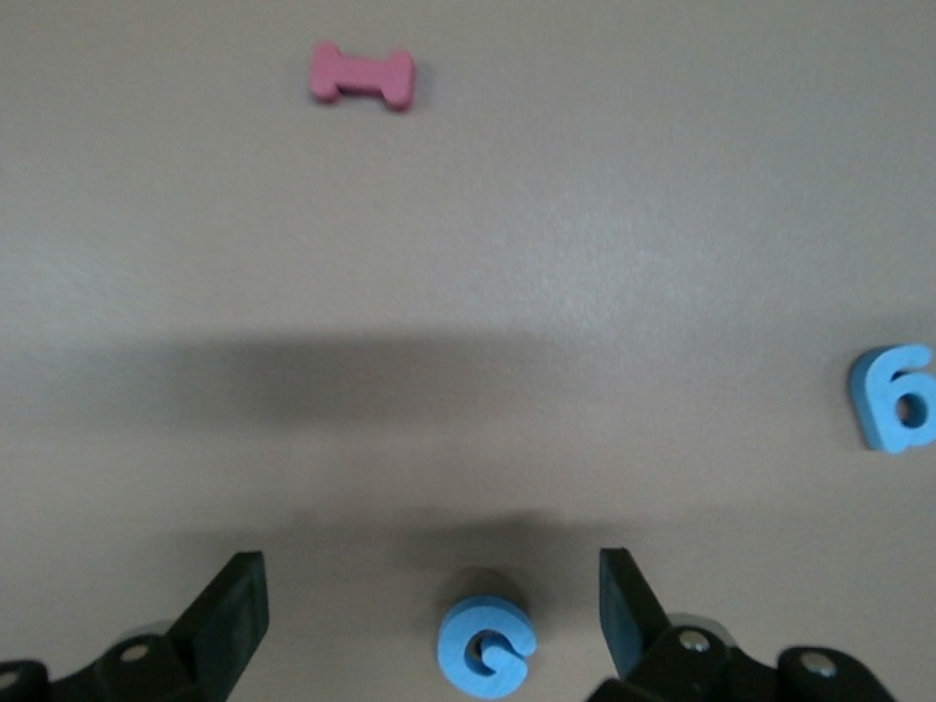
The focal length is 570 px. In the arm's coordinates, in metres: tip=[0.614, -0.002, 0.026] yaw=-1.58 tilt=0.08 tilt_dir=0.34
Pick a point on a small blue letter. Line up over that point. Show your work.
Small blue letter: at (885, 383)
Spot straight below the gripper: (440, 528)
Error right in the picture ≈ 0.145 m
Error up in the picture ≈ 0.048 m
Picture right, in the arm's axes = (cos(yaw), sin(yaw)) = (cos(-1.58), sin(-1.58)) = (-0.009, -1.000)
Picture up, in the arm's axes = (-sin(yaw), cos(yaw)) = (1.000, -0.009)
Move = error right * picture right + error up * picture up = 0.145 * (-0.009, -1.000) + 0.048 * (1.000, -0.009) = (0.047, -0.145) m
Goal = tip + move = (0.614, -0.002) + (0.047, -0.145) = (0.661, -0.147) m
Length of the move = sqrt(0.047^2 + (-0.145)^2) = 0.152 m
Lined up to begin with (within 0.02 m)? 0.152 >= 0.02, so no
